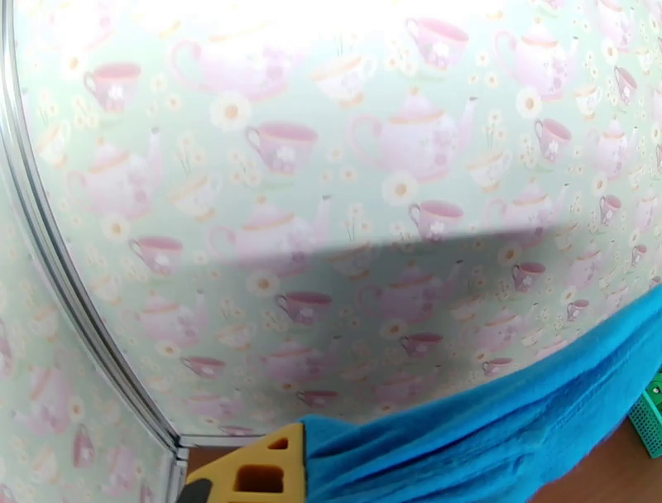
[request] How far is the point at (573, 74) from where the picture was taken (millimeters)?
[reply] 266 millimeters.
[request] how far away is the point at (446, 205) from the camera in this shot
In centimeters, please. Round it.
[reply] 36 centimeters.
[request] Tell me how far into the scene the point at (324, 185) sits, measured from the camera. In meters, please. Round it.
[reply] 0.34 meters.
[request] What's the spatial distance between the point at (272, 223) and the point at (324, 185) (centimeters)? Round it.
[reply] 7 centimeters.
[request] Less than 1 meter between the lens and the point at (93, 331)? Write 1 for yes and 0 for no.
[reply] 1
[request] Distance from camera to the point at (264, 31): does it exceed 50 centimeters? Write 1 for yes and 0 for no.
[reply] 0
